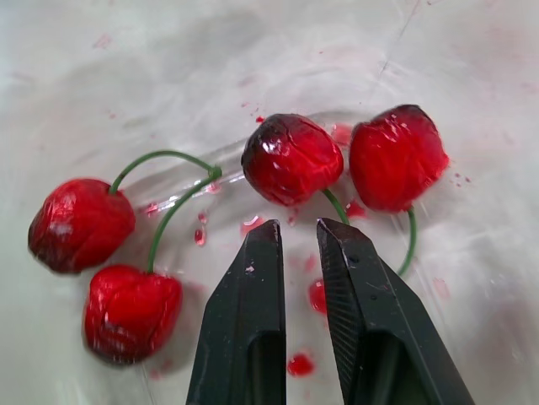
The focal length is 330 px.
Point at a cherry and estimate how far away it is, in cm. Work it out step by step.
Pixel: (290, 159)
Edge pixels: (245, 148), (341, 174)
Size in the image = √((341 - 245)² + (174 - 148)²) = 99 px
Real size ≈ 3.2 cm
Distance from the camera = focal length · real size / size in the image = 330 · 3.2 / 99 = 10.7 cm
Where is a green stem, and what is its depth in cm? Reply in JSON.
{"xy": [178, 205], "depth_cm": 12.1}
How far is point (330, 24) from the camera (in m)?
0.13
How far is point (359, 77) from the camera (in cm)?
12.6
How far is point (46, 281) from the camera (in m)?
0.12
